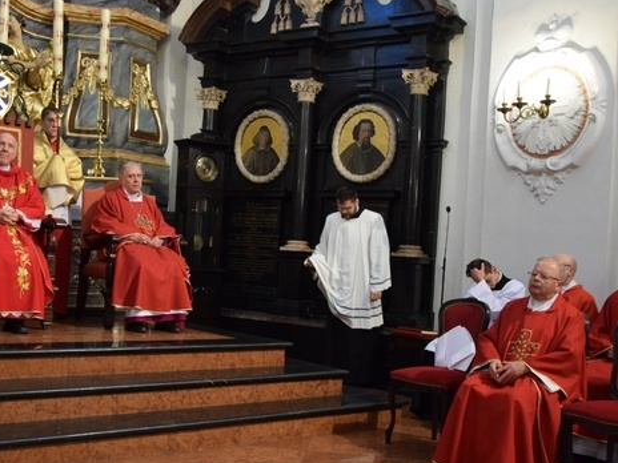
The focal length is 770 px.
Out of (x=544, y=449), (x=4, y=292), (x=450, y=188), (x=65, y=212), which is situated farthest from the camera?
(x=450, y=188)

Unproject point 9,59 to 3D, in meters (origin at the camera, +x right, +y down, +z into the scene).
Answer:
(-3.22, -1.85, 8.25)

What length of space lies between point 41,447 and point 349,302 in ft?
12.7

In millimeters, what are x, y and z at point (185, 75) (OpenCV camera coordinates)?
(-1708, -2161, 10714)

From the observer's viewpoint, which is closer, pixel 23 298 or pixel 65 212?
pixel 23 298

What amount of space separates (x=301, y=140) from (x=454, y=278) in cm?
249

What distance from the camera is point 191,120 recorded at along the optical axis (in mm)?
10675

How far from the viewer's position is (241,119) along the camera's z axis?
10025mm

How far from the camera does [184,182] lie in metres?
9.43

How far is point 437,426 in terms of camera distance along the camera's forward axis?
19.5ft

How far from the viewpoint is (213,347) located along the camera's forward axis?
5890 mm

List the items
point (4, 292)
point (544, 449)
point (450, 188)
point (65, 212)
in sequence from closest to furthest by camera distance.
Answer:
point (544, 449), point (4, 292), point (65, 212), point (450, 188)

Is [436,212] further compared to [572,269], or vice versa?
[436,212]

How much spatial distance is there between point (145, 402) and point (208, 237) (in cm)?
462

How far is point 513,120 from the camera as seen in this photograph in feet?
24.8

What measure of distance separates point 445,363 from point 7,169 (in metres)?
3.77

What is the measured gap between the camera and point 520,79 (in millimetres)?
7626

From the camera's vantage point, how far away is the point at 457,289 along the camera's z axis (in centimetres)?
834

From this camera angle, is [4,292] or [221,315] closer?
[4,292]

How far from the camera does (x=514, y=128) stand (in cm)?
760

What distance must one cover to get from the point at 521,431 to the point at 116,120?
21.1 ft

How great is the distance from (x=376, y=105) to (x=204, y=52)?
8.45 feet

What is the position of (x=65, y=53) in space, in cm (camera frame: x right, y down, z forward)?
(-290, -212, 917)
